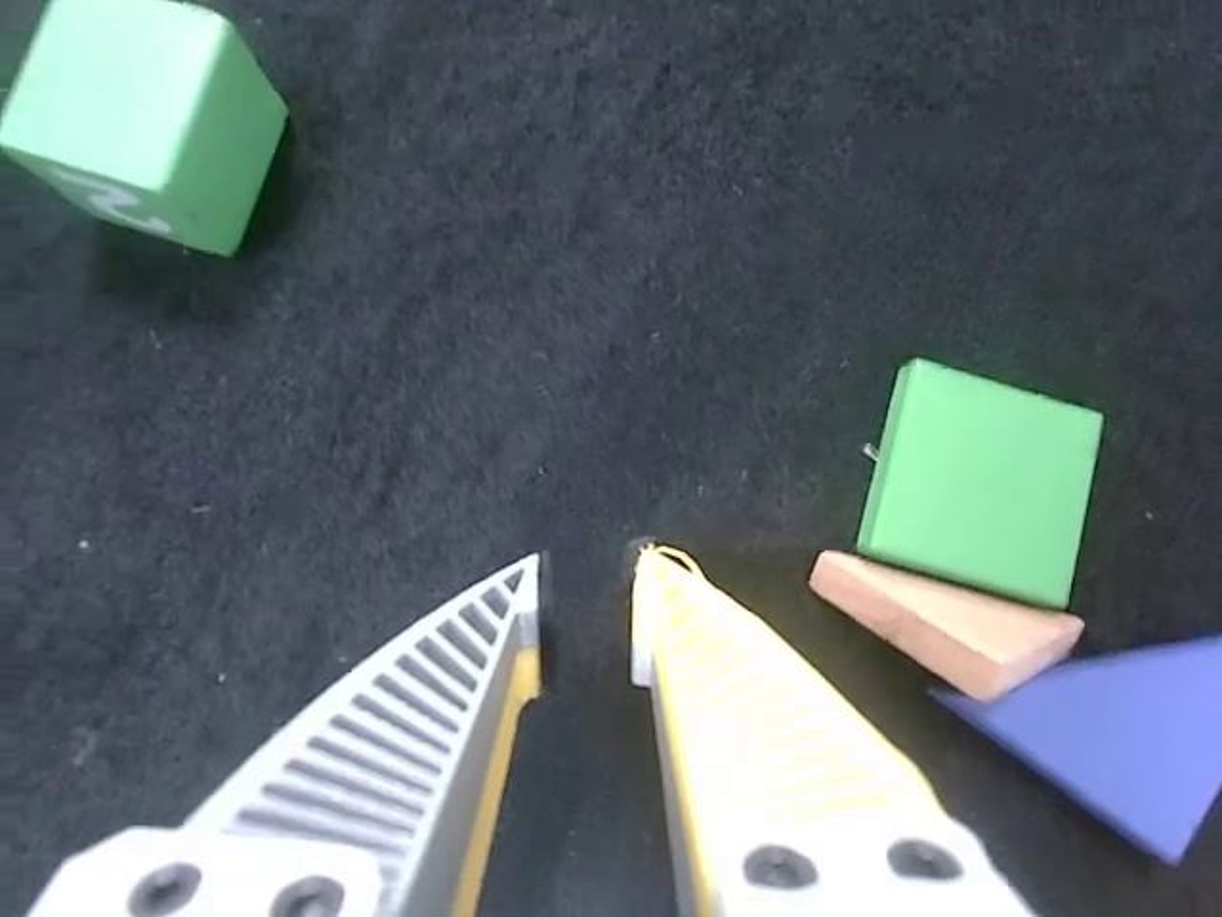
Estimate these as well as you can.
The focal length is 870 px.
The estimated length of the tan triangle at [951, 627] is 3.5 cm.
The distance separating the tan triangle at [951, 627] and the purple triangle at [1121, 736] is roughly 3.3 cm.
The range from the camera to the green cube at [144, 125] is 12.5 cm.
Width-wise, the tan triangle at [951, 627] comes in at 1.4 cm.
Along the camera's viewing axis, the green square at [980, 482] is 14.4 cm out.
